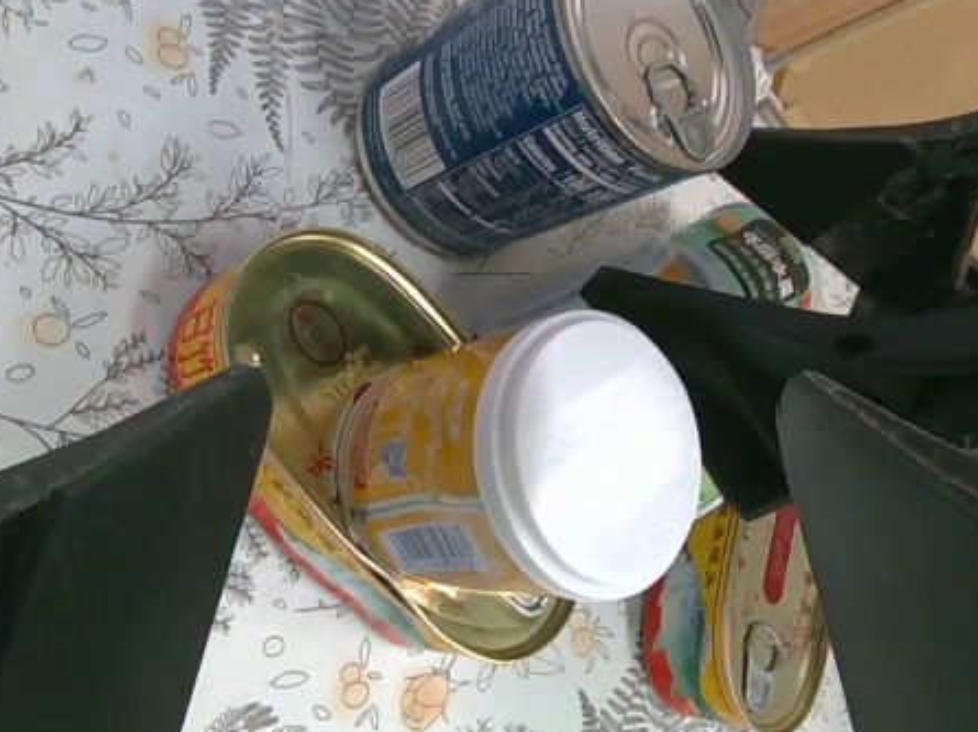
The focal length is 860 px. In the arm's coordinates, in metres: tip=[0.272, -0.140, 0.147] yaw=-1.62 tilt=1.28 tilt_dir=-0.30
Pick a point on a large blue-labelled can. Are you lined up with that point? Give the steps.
Large blue-labelled can: at (590, 84)
Where the gripper would land if lowered vertically: (272, 443)
Error right in the image ≈ 0.046 m
Error up in the image ≈ 0.089 m
Image right, in the arm's axes = (cos(yaw), sin(yaw)) = (cos(-1.62), sin(-1.62)) = (-0.049, -0.999)
Image up, in the arm's axes = (-sin(yaw), cos(yaw)) = (0.999, -0.049)
Move = error right × image right + error up × image up = 0.046 × (-0.049, -0.999) + 0.089 × (0.999, -0.049) = (0.087, -0.050) m
New position = tip + move = (0.272, -0.140) + (0.087, -0.050) = (0.359, -0.190) m
Distance to move = √(0.087² + (-0.050)²) = 0.100 m
Lined up (within 0.02 m)? 0.100 ≥ 0.02, so no
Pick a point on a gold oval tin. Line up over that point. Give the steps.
Gold oval tin: at (317, 311)
Where the gripper would land if lowered vertically: (272, 443)
Error right in the image ≈ 0.009 m
Error up in the image ≈ 0.036 m
Image right, in the arm's axes = (cos(yaw), sin(yaw)) = (cos(-1.62), sin(-1.62)) = (-0.049, -0.999)
Image up, in the arm's axes = (-sin(yaw), cos(yaw)) = (0.999, -0.049)
Move = error right × image right + error up × image up = 0.009 × (-0.049, -0.999) + 0.036 × (0.999, -0.049) = (0.036, -0.011) m
New position = tip + move = (0.272, -0.140) + (0.036, -0.011) = (0.308, -0.151) m
Distance to move = √(0.036² + (-0.011)²) = 0.038 m
Lined up before moving (within 0.02 m)? 0.038 ≥ 0.02, so no
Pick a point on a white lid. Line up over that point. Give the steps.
White lid: at (585, 420)
Where the gripper would land if lowered vertically: (272, 443)
Error right in the image ≈ 0.040 m
Error up in the image ≈ 0.001 m
Image right, in the arm's axes = (cos(yaw), sin(yaw)) = (cos(-1.62), sin(-1.62)) = (-0.049, -0.999)
Image up, in the arm's axes = (-sin(yaw), cos(yaw)) = (0.999, -0.049)
Move = error right × image right + error up × image up = 0.040 × (-0.049, -0.999) + 0.001 × (0.999, -0.049) = (-0.001, -0.040) m
New position = tip + move = (0.272, -0.140) + (-0.001, -0.040) = (0.271, -0.180) m
Distance to move = √((-0.001)² + (-0.040)²) = 0.040 m
Lined up before moving (within 0.02 m)? 0.040 ≥ 0.02, so no
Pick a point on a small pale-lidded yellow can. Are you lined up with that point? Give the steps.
Small pale-lidded yellow can: at (521, 460)
Where the gripper would land if lowered vertically: (272, 443)
Error right in the image ≈ 0.021 m
Error up in the image ≈ -0.009 m
Image right, in the arm's axes = (cos(yaw), sin(yaw)) = (cos(-1.62), sin(-1.62)) = (-0.049, -0.999)
Image up, in the arm's axes = (-sin(yaw), cos(yaw)) = (0.999, -0.049)
Move = error right × image right + error up × image up = 0.021 × (-0.049, -0.999) + (-0.009) × (0.999, -0.049) = (-0.010, -0.021) m
New position = tip + move = (0.272, -0.140) + (-0.010, -0.021) = (0.262, -0.161) m
Distance to move = √((-0.010)² + (-0.021)²) = 0.023 m
Lined up (within 0.02 m)? 0.023 ≥ 0.02, so no
